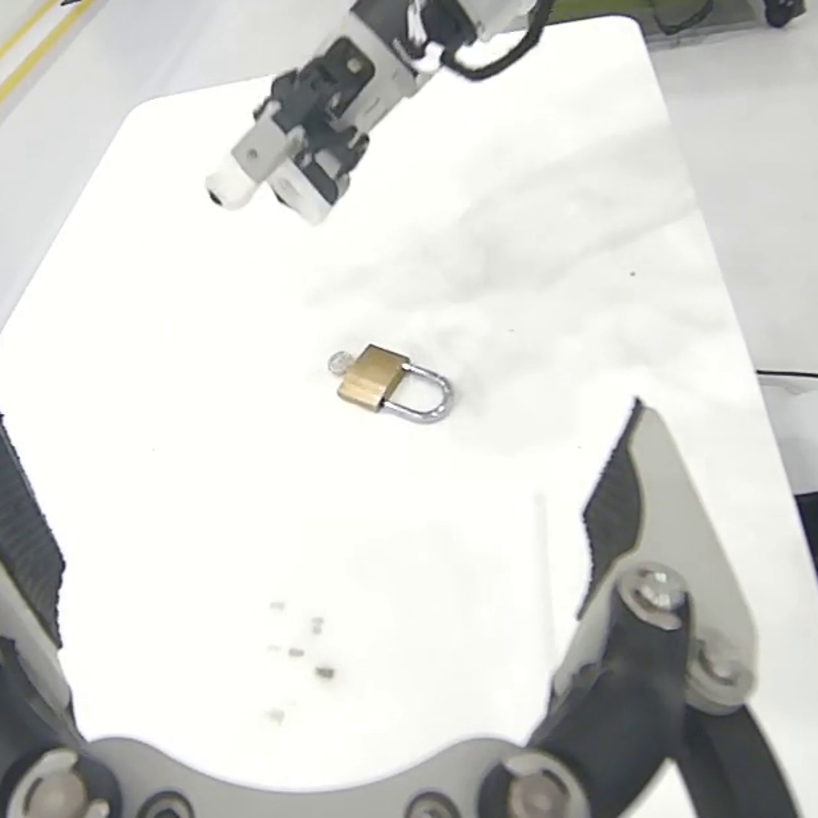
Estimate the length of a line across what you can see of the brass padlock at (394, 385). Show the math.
Actual span ≈ 9.2 cm
Opposite edges: (330, 362), (450, 405)
Span in pixels = √((450 - 330)² + (405 - 362)²) = 127 px
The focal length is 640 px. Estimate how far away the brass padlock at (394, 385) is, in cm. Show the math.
Distance = focal length × actual span / span in pixels = 640 × 9.2 / 127 = 46.4 cm
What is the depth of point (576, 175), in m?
0.515
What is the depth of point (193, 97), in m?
0.780
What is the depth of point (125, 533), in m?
0.412
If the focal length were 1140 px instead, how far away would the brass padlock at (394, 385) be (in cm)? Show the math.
Distance = focal length × actual span / span in pixels = 1140 × 9.2 / 127 = 82.6 cm
